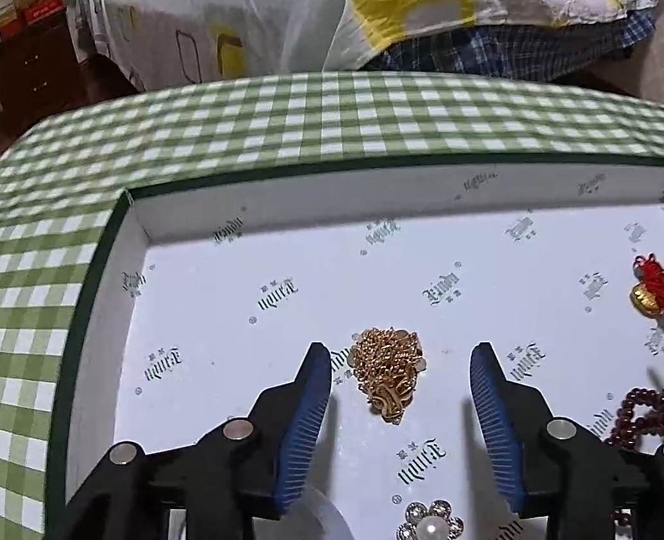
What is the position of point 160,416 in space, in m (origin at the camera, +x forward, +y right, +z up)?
(0.142, -0.071, -0.058)

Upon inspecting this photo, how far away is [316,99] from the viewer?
322mm

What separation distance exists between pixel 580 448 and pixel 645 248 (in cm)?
17.6

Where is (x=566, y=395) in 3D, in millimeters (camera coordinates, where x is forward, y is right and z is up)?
(133, 91, -52)

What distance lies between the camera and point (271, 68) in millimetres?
454

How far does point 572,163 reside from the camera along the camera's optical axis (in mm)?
179

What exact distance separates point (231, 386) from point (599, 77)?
1817mm

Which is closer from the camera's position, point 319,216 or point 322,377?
point 322,377

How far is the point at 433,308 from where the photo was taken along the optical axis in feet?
0.540

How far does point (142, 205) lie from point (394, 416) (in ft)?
0.499

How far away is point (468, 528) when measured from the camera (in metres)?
0.109

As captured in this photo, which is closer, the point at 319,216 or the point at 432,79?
the point at 319,216

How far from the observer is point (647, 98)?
3.723 ft

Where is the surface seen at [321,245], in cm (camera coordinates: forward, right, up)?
(19.1, -0.5, 1.2)

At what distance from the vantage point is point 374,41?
0.350 m

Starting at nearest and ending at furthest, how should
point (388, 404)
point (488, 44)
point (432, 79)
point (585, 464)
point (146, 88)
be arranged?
point (585, 464), point (388, 404), point (432, 79), point (488, 44), point (146, 88)

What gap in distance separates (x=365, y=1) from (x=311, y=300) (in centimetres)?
32.9

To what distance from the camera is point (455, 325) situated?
15.9cm

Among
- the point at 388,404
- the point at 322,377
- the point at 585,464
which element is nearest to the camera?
the point at 585,464

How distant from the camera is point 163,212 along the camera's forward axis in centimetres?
18.8

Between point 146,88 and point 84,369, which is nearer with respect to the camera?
point 84,369

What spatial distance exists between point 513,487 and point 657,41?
5.724 ft

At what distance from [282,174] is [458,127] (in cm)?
16.8
